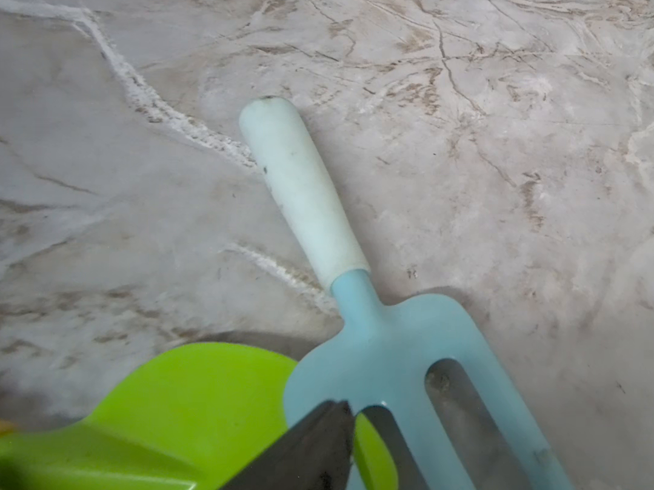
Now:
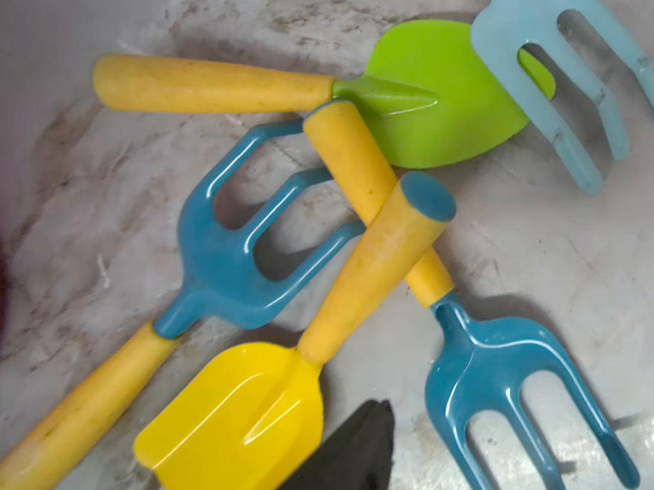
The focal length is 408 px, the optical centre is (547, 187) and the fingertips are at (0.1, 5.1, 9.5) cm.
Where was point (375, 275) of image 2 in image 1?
out of view
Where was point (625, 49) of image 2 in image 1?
[516, 432]
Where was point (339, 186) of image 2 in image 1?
out of view
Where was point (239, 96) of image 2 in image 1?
out of view
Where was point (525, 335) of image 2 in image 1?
out of view
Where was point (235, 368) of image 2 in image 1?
out of view
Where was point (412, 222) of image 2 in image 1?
out of view
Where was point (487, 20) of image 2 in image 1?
[322, 361]
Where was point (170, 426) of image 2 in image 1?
out of view
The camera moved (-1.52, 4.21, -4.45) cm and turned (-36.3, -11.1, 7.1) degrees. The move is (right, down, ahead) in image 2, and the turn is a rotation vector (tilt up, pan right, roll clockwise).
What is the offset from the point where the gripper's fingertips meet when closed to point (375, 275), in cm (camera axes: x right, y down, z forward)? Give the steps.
In image 1: out of view, so can't triangulate
Estimated depth ≈ 16.7 cm
Right of the camera ≈ -7.0 cm
Down from the camera ≈ 3.4 cm
Offset = (right, down, depth) - fingertips = (-7.0, 3.4, 16.7) - (0.1, 5.1, 9.5) = (-7.1, -1.7, 7.2) cm
Between the fingers? no
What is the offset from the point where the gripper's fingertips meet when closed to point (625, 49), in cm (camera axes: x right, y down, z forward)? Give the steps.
In image 1: (516, 432)
Lens distortion: small, but non-square pixels can throw off triangulation
Estimated depth ≈ 19.9 cm
Right of the camera ≈ 3.8 cm
Down from the camera ≈ -6.3 cm
Offset = (right, down, depth) - fingertips = (3.8, -6.3, 19.9) - (0.1, 5.1, 9.5) = (3.7, -11.4, 10.4) cm
Between the fingers? no
